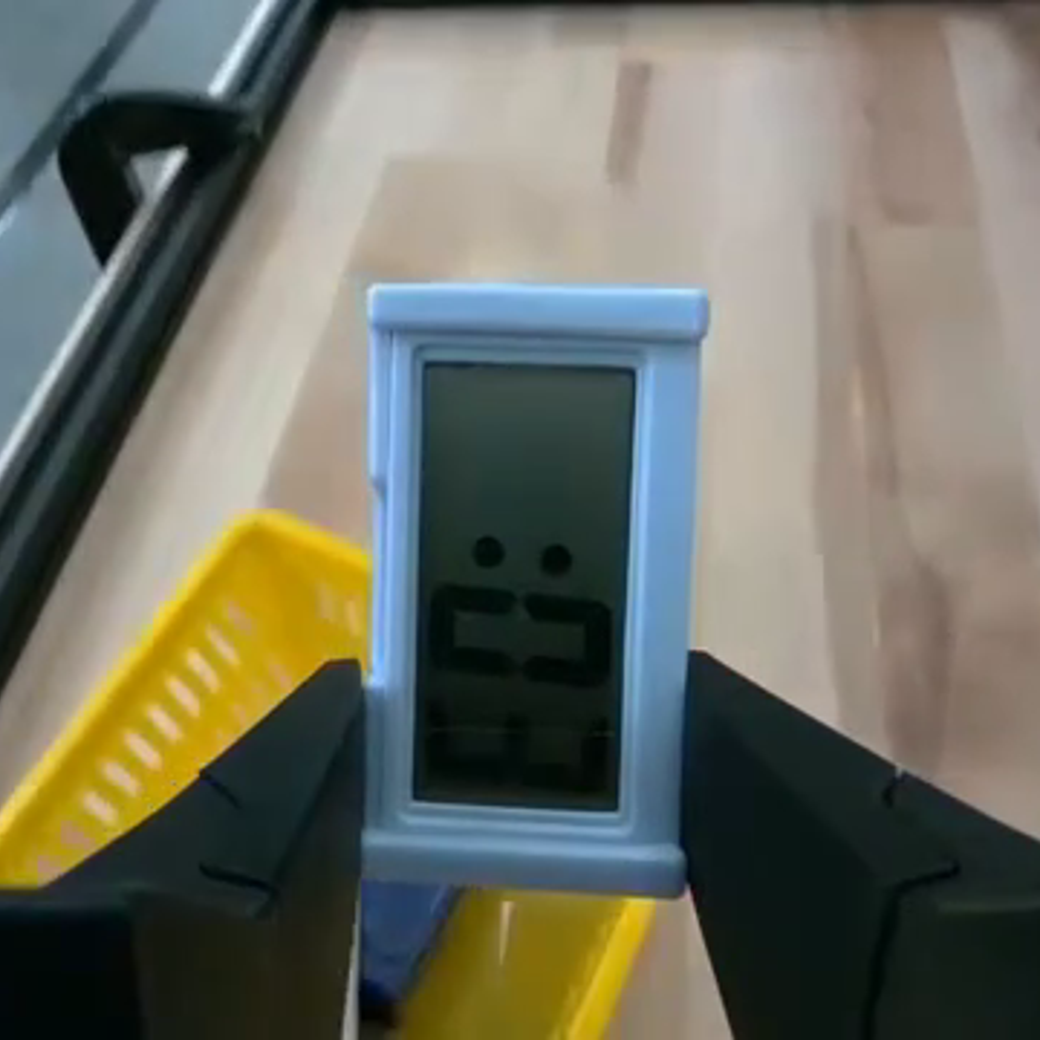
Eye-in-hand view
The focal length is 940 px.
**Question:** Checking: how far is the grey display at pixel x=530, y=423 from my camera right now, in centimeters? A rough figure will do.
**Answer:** About 9 cm from the camera.

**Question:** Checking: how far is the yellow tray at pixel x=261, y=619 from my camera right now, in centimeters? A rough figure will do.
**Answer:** About 22 cm from the camera.

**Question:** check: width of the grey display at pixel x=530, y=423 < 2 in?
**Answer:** yes

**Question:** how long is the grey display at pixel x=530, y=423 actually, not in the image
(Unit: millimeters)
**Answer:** Roughly 42 mm.

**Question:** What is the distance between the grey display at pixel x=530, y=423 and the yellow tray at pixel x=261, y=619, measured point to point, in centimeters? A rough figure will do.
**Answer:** Straight line: 14 cm.

